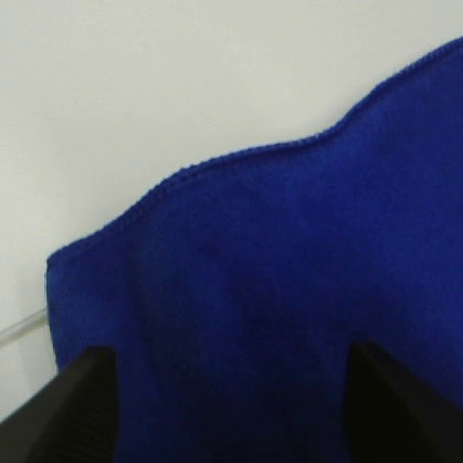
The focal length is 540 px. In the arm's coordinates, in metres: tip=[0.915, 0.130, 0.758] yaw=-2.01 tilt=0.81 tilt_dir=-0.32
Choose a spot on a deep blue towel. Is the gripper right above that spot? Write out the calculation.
Deep blue towel: at (418, 229)
Going straight down, the gripper lands at: (237, 403)
Gap right in the picture ~ 0.054 m
Gap up in the picture ~ 0.050 m
Picture right, in the arm's axes = (cos(yaw), sin(yaw)) = (cos(-2.01), sin(-2.01)) = (-0.425, -0.905)
Picture up, in the arm's axes = (-sin(yaw), cos(yaw)) = (0.905, -0.425)
Move = gap right * picture right + gap up * picture up = 0.054 * (-0.425, -0.905) + 0.050 * (0.905, -0.425) = (0.022, -0.070) m
Goal = tip + move = (0.915, 0.130) + (0.022, -0.070) = (0.937, 0.060) m
Length of the move = sqrt(0.022**2 + (-0.070)**2) = 0.073 m
Lined up (within 0.02 m)? 0.073 >= 0.02, so no
